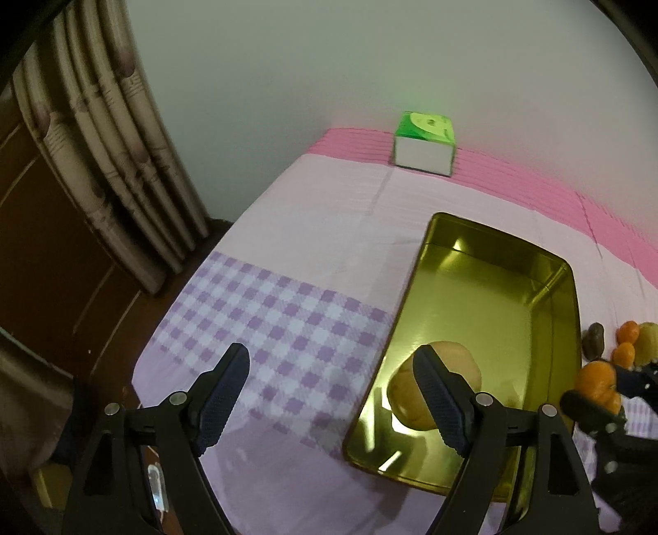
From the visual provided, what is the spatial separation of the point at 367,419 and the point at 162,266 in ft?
3.363

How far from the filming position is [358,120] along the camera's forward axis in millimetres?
450

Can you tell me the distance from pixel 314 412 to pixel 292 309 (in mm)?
99

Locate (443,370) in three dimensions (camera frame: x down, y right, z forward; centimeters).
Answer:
(3.6, 4.5, 8.9)

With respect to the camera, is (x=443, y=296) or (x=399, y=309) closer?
(x=399, y=309)

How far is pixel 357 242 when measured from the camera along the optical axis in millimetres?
278

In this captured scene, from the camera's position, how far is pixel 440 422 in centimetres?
7.8

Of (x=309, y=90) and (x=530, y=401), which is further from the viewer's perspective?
(x=309, y=90)

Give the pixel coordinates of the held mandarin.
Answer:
(596, 381)

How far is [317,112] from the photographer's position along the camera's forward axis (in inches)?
18.41

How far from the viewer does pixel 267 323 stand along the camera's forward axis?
23.2 cm

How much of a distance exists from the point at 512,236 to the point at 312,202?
250 mm

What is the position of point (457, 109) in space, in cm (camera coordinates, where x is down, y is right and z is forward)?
(-31.1, 23.4, 34.2)

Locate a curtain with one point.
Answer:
(103, 144)

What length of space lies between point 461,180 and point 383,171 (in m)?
0.126

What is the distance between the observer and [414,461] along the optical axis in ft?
0.489

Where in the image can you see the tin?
(574, 296)

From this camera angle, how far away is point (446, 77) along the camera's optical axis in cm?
30.3

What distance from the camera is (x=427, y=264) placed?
0.822ft

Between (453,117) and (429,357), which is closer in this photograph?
(429,357)
